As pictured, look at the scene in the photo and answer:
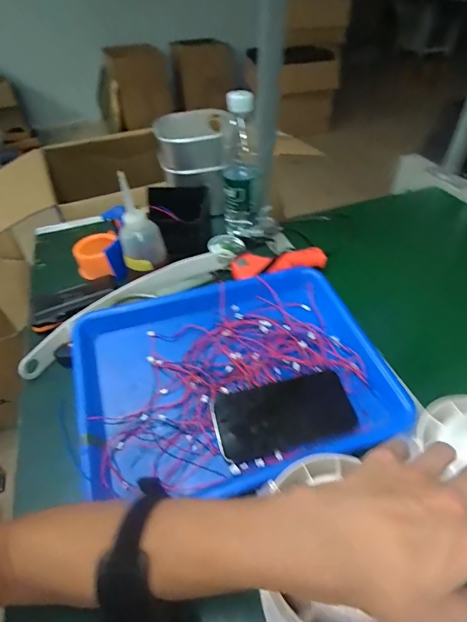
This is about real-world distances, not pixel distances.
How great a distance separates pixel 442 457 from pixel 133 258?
42.8 cm

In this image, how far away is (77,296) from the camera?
0.524 m

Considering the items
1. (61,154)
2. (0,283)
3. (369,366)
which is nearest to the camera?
(369,366)

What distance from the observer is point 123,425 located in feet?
1.263

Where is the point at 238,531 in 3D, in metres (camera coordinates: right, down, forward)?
(0.002, 0.121, 0.199)

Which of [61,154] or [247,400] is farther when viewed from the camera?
[61,154]

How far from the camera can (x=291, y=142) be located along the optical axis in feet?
3.285

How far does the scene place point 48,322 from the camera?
0.497 metres

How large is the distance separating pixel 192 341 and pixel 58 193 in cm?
95.4

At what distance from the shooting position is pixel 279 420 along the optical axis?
0.380m

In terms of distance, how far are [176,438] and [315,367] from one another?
0.570 feet

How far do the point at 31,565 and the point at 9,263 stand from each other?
1065mm

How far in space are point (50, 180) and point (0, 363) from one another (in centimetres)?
55.2

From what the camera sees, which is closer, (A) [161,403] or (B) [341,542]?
(B) [341,542]

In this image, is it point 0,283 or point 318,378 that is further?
point 0,283

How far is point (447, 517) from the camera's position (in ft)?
0.668

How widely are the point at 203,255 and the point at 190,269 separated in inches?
1.12

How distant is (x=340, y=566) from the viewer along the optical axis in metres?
0.181

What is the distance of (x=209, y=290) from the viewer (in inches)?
18.57

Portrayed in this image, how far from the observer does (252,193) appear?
1.831 ft

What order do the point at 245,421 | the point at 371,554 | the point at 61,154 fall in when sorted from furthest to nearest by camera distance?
the point at 61,154
the point at 245,421
the point at 371,554

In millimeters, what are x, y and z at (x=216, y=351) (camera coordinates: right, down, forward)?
(-20, 49, 447)

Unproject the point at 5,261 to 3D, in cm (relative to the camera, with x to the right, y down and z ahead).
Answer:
(-68.2, -14.8, 108.6)
